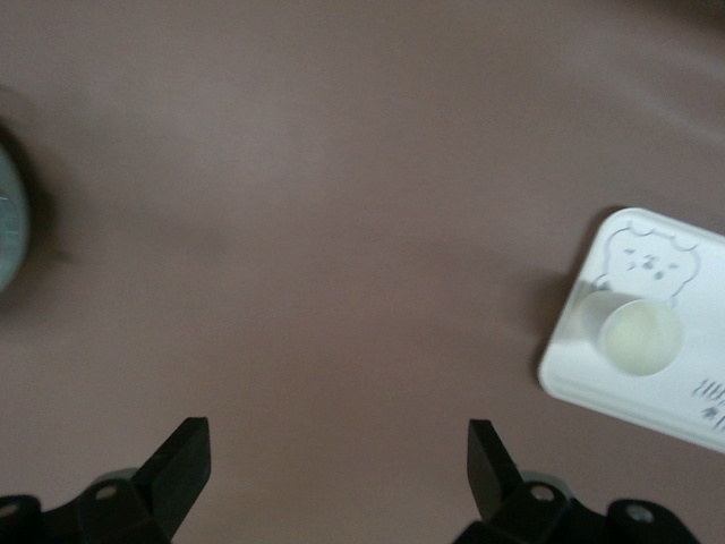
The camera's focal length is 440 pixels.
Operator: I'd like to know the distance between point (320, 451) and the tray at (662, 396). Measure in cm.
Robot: It comes to 40.0 cm.
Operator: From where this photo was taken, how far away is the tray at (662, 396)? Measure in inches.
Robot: 19.4 in or so.
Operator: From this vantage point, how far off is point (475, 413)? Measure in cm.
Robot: 51.1 cm from the camera.
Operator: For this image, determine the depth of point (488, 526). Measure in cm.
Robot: About 8.7 cm from the camera.
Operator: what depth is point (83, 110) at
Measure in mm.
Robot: Close to 469 mm.
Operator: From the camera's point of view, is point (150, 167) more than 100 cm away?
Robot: No
